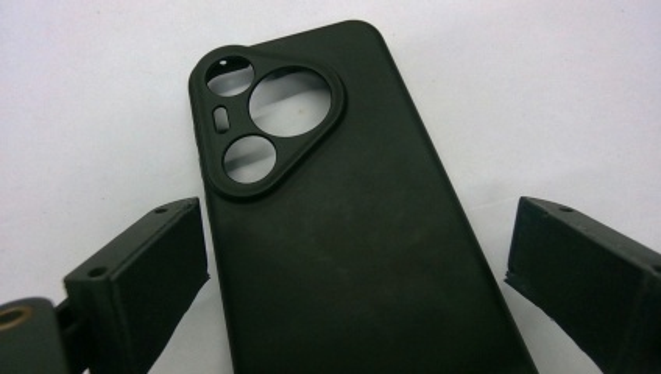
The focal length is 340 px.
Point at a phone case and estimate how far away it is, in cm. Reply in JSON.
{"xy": [351, 234], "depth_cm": 10.9}
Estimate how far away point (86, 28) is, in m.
0.16
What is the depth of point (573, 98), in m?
0.13
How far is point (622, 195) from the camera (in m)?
0.12
